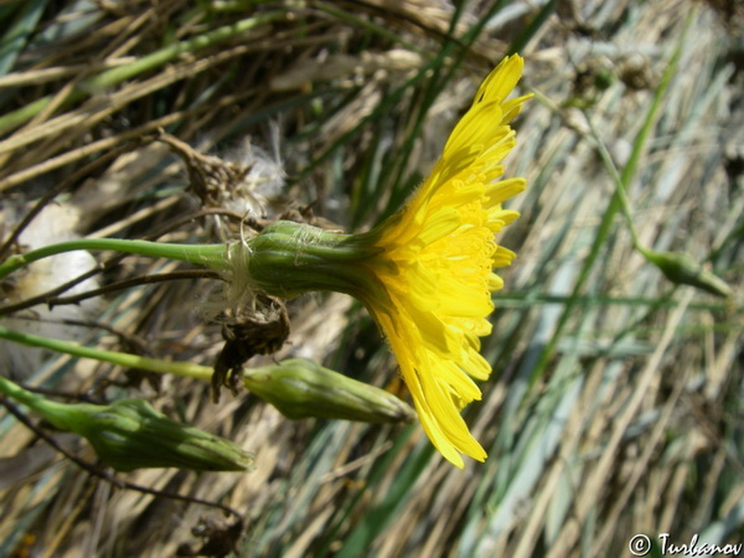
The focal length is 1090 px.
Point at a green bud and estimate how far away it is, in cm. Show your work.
Position in the image: (323, 393)
Edge pixels: (245, 377), (414, 414)
Apparent span = √((414 − 245)² + (414 − 377)²) = 173 px
True span ≈ 1.8 cm
Depth = focal length × true span / apparent span = 1090 × 1.8 / 173 = 11.3 cm
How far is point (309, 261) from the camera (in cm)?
9.8
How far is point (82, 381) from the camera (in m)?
0.145
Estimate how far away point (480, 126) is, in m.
0.092
